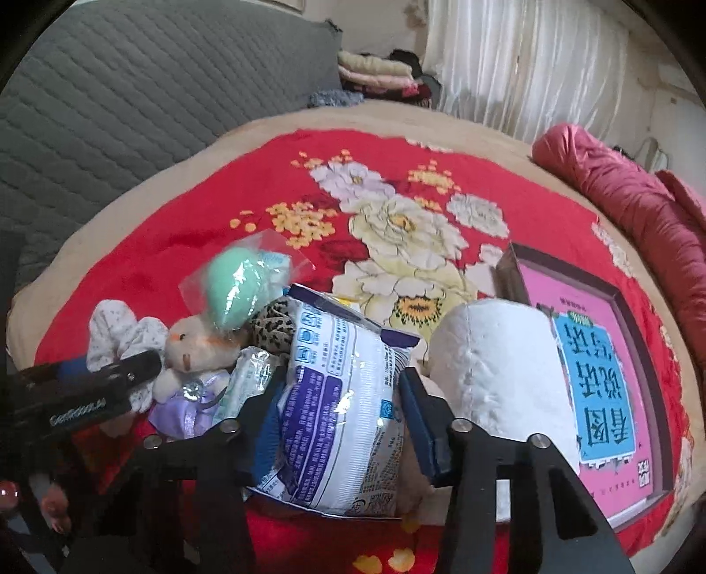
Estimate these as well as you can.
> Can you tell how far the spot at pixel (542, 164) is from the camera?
Approx. 0.792 meters.
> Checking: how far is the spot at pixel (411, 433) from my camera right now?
Approx. 0.088 meters.
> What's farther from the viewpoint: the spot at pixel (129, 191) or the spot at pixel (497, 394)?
The spot at pixel (129, 191).
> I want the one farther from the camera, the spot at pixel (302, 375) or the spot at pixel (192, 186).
The spot at pixel (192, 186).
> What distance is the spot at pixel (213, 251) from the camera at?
Approx. 0.257 meters.
